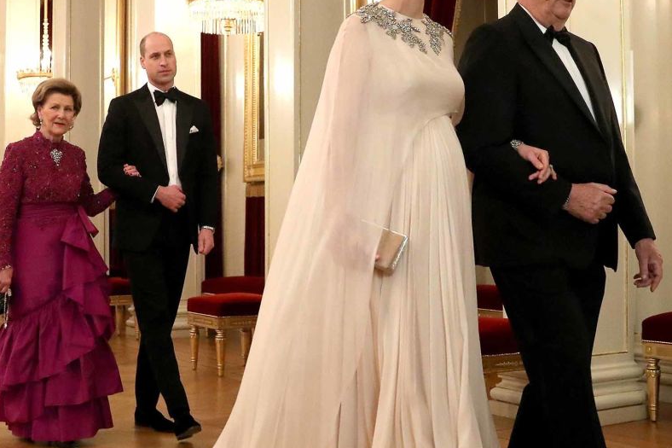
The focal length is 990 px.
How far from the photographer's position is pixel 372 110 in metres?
2.29

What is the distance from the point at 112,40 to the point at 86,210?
7759 millimetres

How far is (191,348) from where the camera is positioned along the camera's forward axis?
260 inches

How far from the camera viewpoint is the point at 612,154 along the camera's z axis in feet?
8.28

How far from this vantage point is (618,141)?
8.55 feet

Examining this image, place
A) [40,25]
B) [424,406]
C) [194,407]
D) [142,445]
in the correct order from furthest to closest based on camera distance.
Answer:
[40,25], [194,407], [142,445], [424,406]

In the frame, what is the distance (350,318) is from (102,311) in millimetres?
1917

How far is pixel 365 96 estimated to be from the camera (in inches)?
89.6

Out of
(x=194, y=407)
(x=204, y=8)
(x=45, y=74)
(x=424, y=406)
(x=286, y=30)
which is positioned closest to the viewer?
(x=424, y=406)

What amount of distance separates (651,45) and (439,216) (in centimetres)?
290

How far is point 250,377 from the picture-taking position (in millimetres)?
2342

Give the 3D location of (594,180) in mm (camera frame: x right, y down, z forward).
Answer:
(629, -107, 2454)

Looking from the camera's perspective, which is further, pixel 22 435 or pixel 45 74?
pixel 45 74

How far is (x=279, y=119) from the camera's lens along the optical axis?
5.80 metres

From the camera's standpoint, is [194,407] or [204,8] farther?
[204,8]

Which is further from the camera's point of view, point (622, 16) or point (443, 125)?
point (622, 16)

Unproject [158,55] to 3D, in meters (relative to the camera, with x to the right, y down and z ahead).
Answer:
(-0.71, -0.68, 3.90)

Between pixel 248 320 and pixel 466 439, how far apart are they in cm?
364

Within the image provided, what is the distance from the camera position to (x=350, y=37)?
2.29 metres

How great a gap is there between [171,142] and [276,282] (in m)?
1.93

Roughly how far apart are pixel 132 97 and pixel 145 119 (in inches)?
4.5

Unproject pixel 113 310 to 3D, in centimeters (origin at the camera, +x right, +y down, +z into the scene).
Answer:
(-179, 69, 788)

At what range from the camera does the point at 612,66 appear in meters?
4.15
